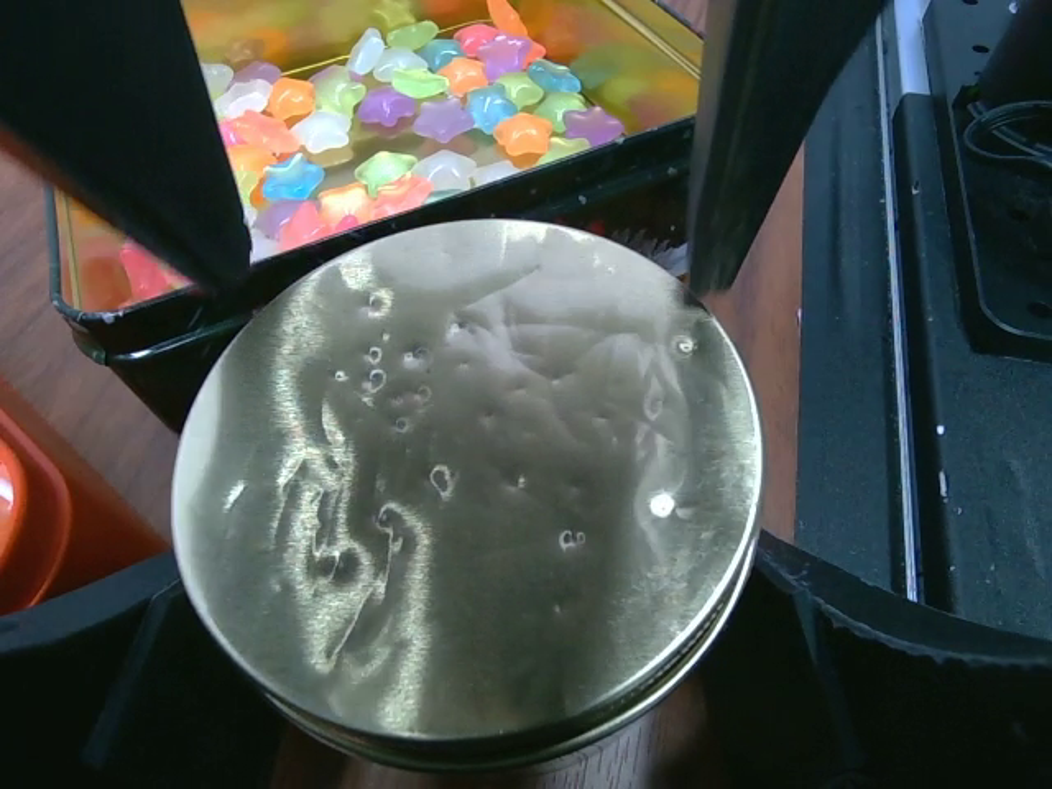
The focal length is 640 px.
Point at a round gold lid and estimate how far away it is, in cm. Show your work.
Position in the image: (469, 493)
Endpoints: (174, 479), (757, 511)
Size in pixels = sqrt((757 - 174)^2 + (511 - 479)^2) = 584 px
Actual size: about 7.6 cm
Distance from the camera = focal length * actual size / size in pixels = 640 * 7.6 / 584 = 8.3 cm
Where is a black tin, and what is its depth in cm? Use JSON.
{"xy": [101, 321], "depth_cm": 12.0}
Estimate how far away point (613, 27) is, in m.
0.215
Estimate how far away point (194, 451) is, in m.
0.087
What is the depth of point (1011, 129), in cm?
21.2
